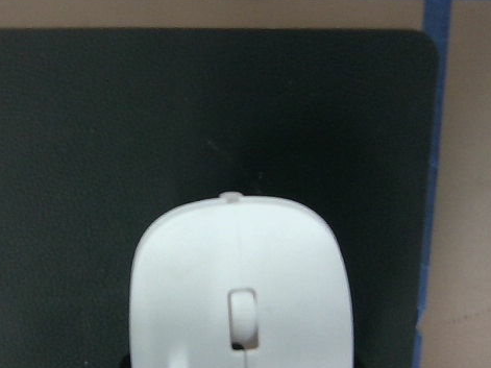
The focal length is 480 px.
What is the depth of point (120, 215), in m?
0.173
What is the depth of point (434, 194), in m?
0.181
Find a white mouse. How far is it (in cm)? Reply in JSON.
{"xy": [243, 320], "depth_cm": 13.0}
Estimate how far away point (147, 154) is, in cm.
17.0
